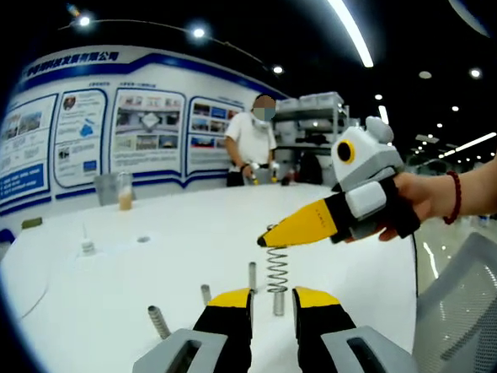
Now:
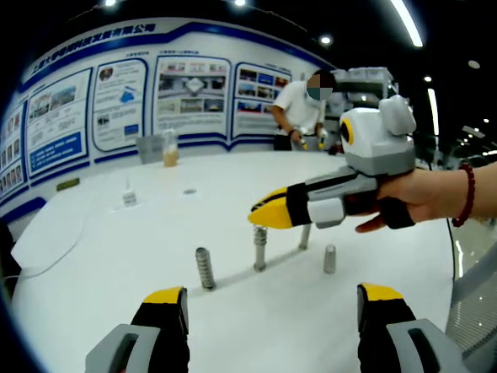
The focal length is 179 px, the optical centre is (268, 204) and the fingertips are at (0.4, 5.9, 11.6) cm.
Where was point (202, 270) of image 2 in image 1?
[157, 325]
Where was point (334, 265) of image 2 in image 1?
[283, 308]
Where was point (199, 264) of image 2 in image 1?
[153, 320]
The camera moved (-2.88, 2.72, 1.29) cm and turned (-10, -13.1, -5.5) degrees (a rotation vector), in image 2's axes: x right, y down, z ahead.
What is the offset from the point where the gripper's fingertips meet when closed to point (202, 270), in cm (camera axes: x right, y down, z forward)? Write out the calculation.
Same point in image 1: (157, 325)
Lens distortion: too large to triangulate
Depth by eye ≈ 17.2 cm
Right of the camera ≈ -7.1 cm
Down from the camera ≈ 7.0 cm
Offset = (right, down, depth) - fingertips = (-7.1, 7.0, 17.2) - (0.4, 5.9, 11.6) = (-7.5, 1.1, 5.6) cm
Between the fingers? no
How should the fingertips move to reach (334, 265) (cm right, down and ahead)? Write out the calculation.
Same point in image 1: (283, 308)
Lens distortion: too large to triangulate
Depth by eye ≈ 22.8 cm
Right of the camera ≈ 9.2 cm
Down from the camera ≈ 8.6 cm
Offset = (right, down, depth) - fingertips = (9.2, 8.6, 22.8) - (0.4, 5.9, 11.6) = (8.8, 2.7, 11.2) cm
Between the fingers? no
